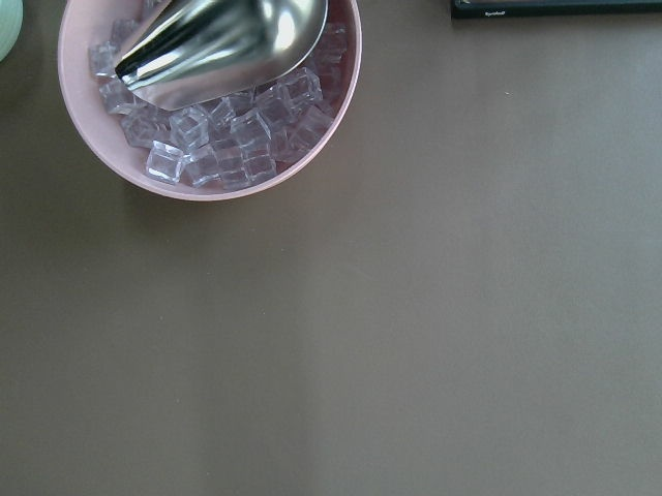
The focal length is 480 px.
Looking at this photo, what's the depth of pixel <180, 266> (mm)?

~410mm

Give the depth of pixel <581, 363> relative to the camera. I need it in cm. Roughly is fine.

~39cm

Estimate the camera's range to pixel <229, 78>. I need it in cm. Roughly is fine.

~33cm

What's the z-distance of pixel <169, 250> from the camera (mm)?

~411mm

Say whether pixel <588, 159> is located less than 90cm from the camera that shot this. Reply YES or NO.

YES

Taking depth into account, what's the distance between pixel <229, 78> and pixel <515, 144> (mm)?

~239mm

